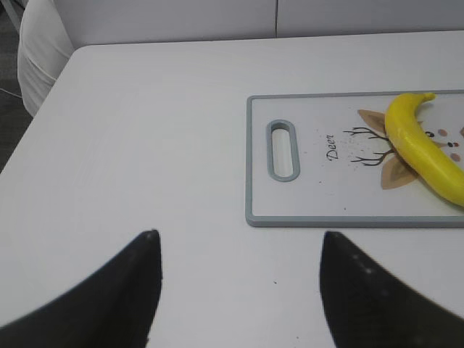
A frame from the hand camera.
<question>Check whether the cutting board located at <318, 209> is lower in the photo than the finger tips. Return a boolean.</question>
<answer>False.</answer>
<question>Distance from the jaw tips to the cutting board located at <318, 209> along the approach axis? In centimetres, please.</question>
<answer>25.6 cm.</answer>
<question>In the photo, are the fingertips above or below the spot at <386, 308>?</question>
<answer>Above.</answer>
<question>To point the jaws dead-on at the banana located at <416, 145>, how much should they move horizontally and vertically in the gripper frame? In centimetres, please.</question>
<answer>Right 20.8 cm and down 5.4 cm.</answer>
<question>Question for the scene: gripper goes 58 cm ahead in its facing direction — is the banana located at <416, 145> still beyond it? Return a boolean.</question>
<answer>False</answer>
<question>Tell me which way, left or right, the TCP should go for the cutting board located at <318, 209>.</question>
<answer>Right.</answer>
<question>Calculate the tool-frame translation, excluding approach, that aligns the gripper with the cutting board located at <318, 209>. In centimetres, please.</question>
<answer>Right 9.1 cm and down 11.7 cm.</answer>
